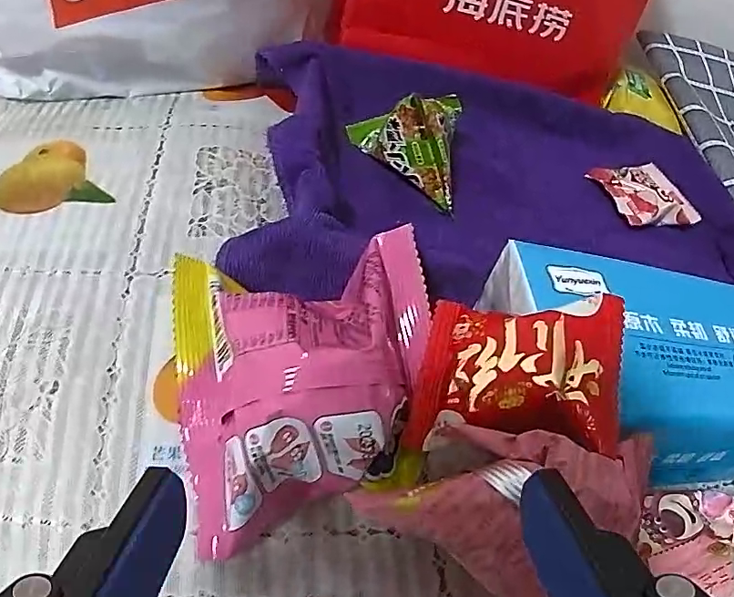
Query: distance from camera to the blue tissue box at (690, 373)? No need to be exact. Spell it out.
Result: one hundred ninety-five millimetres
Query: In three-dimensional space, how far apart are the green triangular snack at (417, 140) and the purple towel at (545, 172)? No need to be exact. Spell it out.
Result: one hundred thirty millimetres
Query: Which one is closer up, the pink packet at (298, 409) or pixel (508, 215)?
Result: the pink packet at (298, 409)
Query: I need the depth offset of the purple towel at (545, 172) relative to the green triangular snack at (417, 140), please. No need to be exact. Spell it out.
Result: eighty-five millimetres
